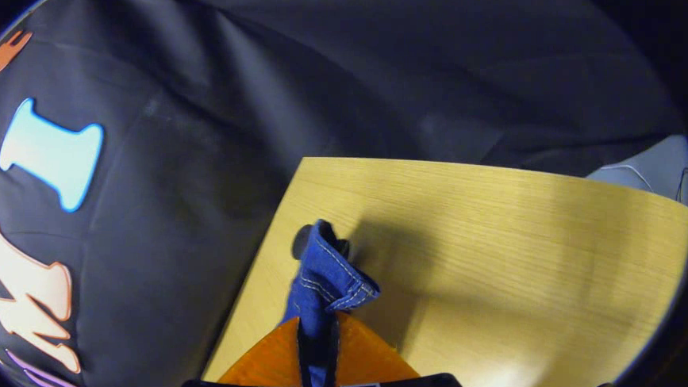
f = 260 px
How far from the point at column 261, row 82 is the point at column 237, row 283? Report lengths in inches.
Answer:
13.7 inches.
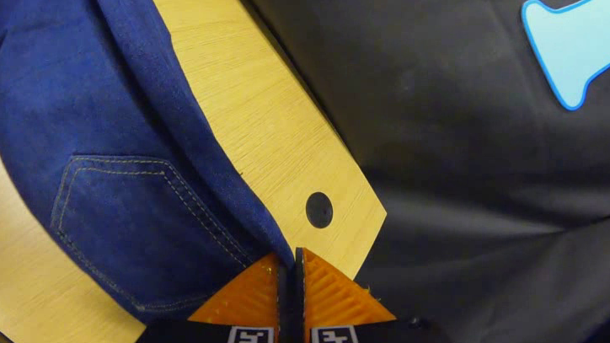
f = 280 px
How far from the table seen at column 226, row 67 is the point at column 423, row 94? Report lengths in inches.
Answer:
10.2 inches.
